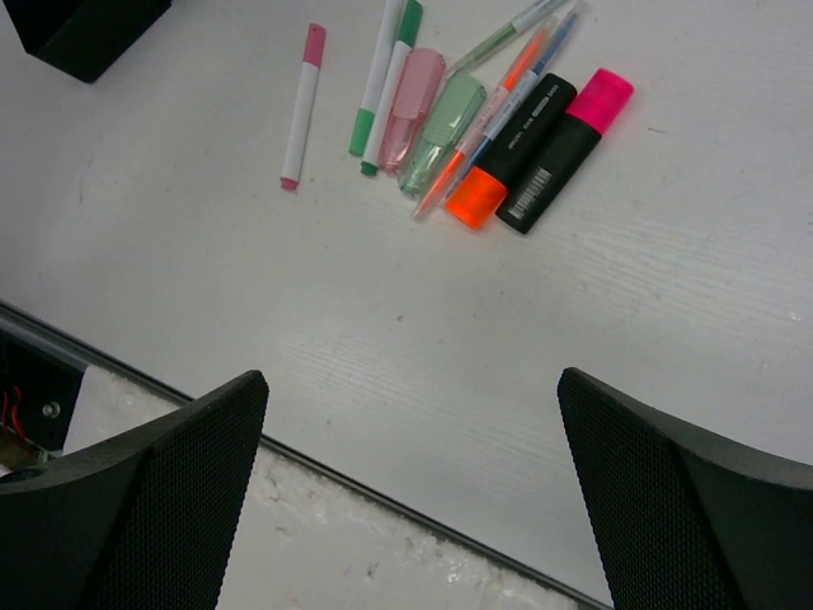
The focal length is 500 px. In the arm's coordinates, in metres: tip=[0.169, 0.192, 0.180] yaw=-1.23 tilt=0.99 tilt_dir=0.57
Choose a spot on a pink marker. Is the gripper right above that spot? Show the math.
Pink marker: pixel (314, 47)
Spot straight below the gripper: (506, 360)
Error right in the image ≈ -0.134 m
Error up in the image ≈ 0.226 m
Image right, in the arm's axes = (cos(yaw), sin(yaw)) = (cos(-1.23), sin(-1.23)) = (0.334, -0.942)
Image up, in the arm's axes = (-sin(yaw), cos(yaw)) = (0.942, 0.334)
Move = error right × image right + error up × image up = -0.134 × (0.334, -0.942) + 0.226 × (0.942, 0.334) = (0.168, 0.202) m
Target = tip + move = (0.169, 0.192) + (0.168, 0.202) = (0.337, 0.394) m
Distance to move = √(0.168² + 0.202²) = 0.263 m
Lined up (within 0.02 m)? 0.263 ≥ 0.02, so no
